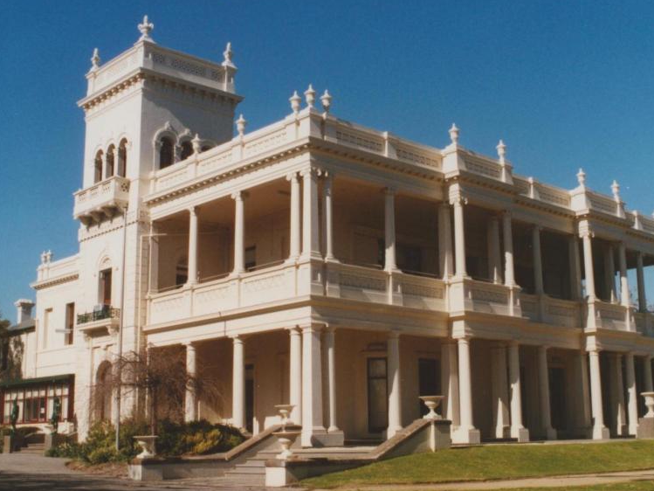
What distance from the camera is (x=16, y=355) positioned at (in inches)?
1912

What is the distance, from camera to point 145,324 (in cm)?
3308

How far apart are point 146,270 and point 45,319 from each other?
567 inches

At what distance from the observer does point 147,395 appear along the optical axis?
91.6 ft

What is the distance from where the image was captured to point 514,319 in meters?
32.2

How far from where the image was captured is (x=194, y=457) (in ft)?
80.0

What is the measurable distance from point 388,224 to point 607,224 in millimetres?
14325

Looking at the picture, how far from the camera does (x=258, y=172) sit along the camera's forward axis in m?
29.3

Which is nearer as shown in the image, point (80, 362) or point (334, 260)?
point (334, 260)

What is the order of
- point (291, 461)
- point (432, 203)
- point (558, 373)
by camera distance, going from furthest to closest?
point (558, 373)
point (432, 203)
point (291, 461)

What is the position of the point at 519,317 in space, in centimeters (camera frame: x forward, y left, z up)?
(3238, -713, -267)

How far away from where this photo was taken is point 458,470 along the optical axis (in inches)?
924

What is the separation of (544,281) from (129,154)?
2015 cm

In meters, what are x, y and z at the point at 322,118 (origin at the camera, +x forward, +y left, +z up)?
(27.91, 0.14, 4.06)

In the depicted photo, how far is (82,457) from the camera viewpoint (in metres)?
29.6

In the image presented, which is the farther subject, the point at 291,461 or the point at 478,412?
the point at 478,412

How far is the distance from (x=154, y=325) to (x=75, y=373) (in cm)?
830

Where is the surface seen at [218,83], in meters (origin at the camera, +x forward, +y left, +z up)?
(37.31, 4.61, 6.91)

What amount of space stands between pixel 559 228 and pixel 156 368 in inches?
728

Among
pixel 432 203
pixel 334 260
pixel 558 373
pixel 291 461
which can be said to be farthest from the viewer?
pixel 558 373

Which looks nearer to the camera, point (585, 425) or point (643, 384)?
point (585, 425)

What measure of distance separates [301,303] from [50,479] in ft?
28.0

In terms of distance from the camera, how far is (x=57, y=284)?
44792 mm
